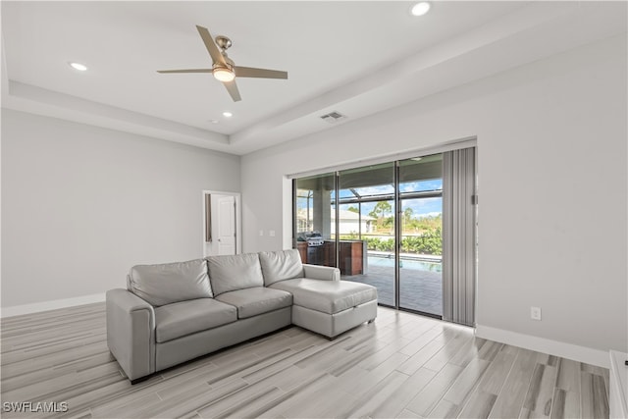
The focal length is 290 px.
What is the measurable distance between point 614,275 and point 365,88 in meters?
2.98

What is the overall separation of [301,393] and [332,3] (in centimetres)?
305

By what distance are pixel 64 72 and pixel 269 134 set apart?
2.79 metres

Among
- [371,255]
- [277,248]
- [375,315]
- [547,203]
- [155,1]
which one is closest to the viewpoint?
[155,1]

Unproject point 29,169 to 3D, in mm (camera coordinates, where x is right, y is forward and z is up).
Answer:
(-4047, 4188, 573)

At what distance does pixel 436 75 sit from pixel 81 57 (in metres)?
3.76

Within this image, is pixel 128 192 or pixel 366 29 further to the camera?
pixel 128 192

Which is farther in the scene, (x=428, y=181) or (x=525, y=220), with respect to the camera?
(x=428, y=181)

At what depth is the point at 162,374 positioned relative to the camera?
246 centimetres

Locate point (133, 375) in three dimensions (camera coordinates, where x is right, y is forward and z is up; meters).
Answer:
(-1.40, 2.28, -1.29)

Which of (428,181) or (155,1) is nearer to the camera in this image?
(155,1)

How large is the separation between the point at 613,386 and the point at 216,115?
206 inches

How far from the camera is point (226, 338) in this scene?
284 centimetres

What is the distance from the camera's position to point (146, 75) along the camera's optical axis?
11.4 ft

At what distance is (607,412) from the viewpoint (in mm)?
1930

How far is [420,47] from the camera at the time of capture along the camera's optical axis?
2.96m

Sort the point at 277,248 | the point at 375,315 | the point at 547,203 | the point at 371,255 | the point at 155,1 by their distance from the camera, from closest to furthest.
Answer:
1. the point at 155,1
2. the point at 547,203
3. the point at 375,315
4. the point at 371,255
5. the point at 277,248

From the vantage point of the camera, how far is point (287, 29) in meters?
2.71

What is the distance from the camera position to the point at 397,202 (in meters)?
4.24

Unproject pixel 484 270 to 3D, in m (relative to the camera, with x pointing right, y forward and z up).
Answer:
(1.86, 3.20, -0.66)

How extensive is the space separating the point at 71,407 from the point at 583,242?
4.26 m

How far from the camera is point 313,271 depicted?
13.8 ft

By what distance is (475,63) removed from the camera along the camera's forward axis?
2928mm
